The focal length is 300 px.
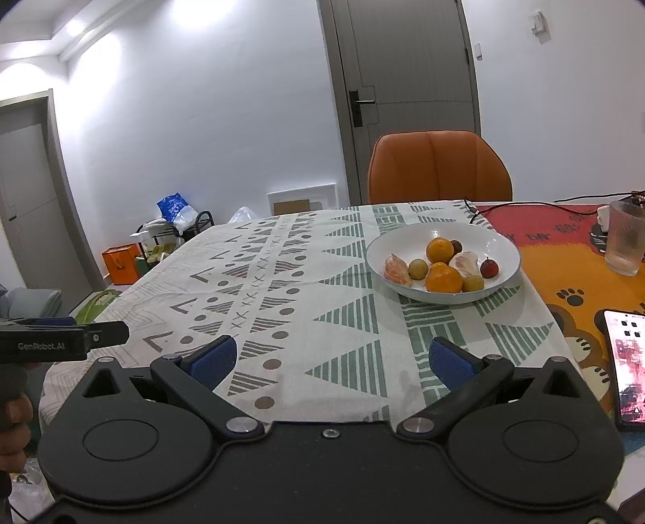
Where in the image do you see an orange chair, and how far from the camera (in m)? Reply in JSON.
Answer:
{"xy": [440, 169], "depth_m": 0.888}

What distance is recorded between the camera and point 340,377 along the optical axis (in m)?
0.259

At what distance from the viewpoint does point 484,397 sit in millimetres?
66

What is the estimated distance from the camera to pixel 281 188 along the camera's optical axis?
1902 millimetres

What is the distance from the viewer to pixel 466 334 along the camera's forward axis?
27.9 cm

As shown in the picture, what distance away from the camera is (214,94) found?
163.9 centimetres

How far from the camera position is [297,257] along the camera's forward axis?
49.1cm

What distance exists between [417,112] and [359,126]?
0.362m

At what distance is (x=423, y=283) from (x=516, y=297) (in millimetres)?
121

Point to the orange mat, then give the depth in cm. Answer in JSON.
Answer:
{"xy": [573, 274], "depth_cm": 33.3}

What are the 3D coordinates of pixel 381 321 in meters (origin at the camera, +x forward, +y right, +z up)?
(0.321, 0.054, -0.060)

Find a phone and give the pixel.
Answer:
[625,363]

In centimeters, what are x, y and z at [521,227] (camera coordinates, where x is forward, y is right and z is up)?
(49.5, 36.6, 7.5)

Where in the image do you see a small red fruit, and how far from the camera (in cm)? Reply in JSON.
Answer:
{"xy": [489, 268], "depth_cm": 34.2}

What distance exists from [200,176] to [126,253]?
0.964 metres

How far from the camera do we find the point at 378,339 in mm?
296

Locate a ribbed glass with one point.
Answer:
(627,242)

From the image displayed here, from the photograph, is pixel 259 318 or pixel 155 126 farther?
pixel 155 126

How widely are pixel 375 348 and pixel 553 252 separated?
0.355m

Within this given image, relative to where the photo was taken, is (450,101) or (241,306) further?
(450,101)

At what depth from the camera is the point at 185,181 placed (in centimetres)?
193.8

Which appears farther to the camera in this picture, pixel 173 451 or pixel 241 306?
pixel 241 306
